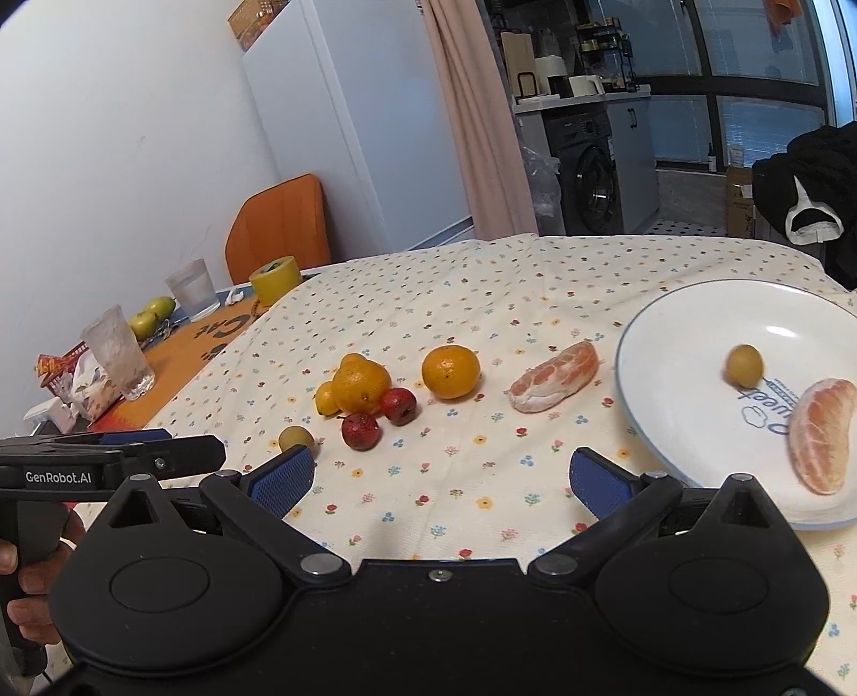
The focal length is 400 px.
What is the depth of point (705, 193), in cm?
200.8
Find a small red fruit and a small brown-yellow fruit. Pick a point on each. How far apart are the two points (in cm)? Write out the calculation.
Small red fruit: at (397, 402), depth ≈ 26.4 cm
Small brown-yellow fruit: at (745, 365), depth ≈ 19.3 cm
Difference in the image plane ≈ 21.6 cm
Depth difference = 26.4 - 19.3 = 7.1 cm
Distance = √(difference in the image plane² + depth difference²) = √(21.6² + 7.1²) = 22.7 cm
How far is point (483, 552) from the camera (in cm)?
17.9
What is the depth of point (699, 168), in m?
1.996
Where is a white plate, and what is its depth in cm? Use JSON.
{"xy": [709, 431], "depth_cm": 18.7}
